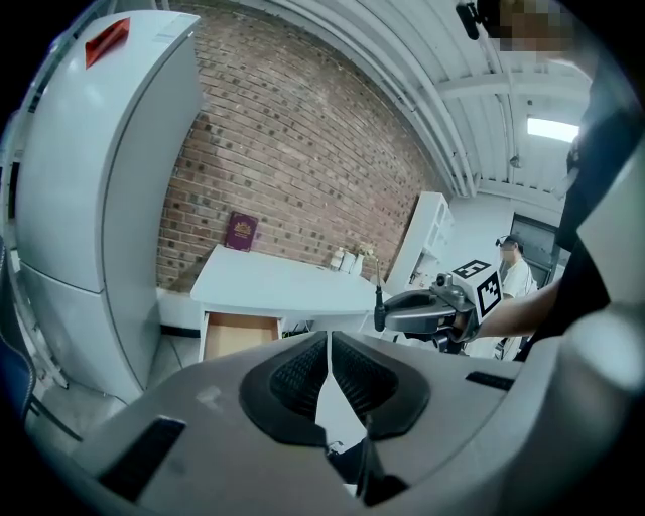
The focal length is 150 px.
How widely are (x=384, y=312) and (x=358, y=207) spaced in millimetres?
1199

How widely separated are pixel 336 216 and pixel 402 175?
3.174 feet

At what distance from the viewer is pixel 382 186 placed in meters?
1.337

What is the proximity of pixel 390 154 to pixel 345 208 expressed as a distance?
772mm

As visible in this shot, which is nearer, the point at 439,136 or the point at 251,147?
the point at 251,147

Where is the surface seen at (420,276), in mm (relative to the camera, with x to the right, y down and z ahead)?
(1428, 275, 2058)

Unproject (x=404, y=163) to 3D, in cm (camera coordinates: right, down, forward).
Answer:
(86.1, -103.0, 139.1)

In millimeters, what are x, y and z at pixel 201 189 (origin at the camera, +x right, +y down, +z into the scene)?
(-696, -384, 672)

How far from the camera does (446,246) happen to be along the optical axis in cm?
204.6

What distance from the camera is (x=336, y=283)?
1.000m

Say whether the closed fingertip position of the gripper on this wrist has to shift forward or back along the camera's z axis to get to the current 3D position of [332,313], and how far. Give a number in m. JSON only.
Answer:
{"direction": "forward", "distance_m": 0.539}

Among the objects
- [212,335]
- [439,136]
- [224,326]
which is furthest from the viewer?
[439,136]

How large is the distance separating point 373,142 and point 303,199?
2.759 ft

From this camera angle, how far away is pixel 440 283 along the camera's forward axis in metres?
0.220

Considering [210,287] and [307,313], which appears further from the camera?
[307,313]

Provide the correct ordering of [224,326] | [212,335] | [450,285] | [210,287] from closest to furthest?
[450,285]
[210,287]
[212,335]
[224,326]

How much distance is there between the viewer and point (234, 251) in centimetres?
82.3

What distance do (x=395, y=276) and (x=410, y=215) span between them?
79.2 cm

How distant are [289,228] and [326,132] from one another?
0.745 metres

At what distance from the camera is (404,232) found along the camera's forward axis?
1754 millimetres

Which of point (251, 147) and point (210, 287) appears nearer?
point (210, 287)

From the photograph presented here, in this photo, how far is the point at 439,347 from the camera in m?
0.195

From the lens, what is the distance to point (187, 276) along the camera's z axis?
770 mm

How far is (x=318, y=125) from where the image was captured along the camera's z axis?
33.88 inches

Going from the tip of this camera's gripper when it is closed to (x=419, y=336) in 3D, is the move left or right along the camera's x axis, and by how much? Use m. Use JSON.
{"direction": "right", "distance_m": 0.152}

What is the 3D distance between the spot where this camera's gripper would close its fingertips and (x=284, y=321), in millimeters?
564

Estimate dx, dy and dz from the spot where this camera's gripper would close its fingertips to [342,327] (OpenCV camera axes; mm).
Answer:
(101, 390, 820)
